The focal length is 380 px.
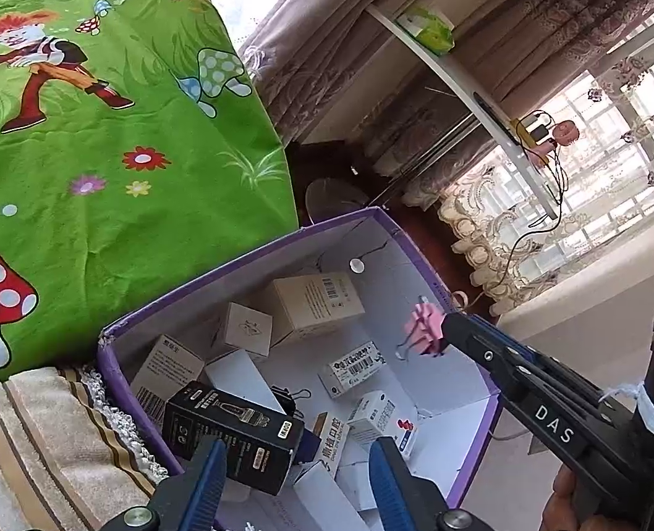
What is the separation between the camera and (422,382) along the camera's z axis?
425mm

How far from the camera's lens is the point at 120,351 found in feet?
0.657

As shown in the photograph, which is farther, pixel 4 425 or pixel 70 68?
pixel 70 68

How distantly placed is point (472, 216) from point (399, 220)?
0.354 m

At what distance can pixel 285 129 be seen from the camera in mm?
1157

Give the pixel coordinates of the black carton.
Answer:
[234, 437]

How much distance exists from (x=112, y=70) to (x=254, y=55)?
68.8 cm

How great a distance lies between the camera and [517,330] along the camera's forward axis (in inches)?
55.57

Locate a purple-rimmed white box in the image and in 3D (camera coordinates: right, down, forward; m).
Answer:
[240,264], at (-0.058, -0.001, 0.255)

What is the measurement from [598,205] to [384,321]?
141.0 cm

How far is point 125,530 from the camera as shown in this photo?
0.054 m

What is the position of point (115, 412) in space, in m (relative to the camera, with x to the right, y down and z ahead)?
(-0.102, 0.067, 0.153)

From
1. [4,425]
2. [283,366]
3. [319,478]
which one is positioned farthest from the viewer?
[283,366]

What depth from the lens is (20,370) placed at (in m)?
0.139

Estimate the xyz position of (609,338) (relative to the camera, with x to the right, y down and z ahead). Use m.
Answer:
(0.962, 0.184, 1.018)

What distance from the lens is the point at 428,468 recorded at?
1.064ft

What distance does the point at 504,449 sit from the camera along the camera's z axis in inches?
43.79

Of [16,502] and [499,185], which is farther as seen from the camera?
[499,185]

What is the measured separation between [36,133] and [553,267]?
1695mm
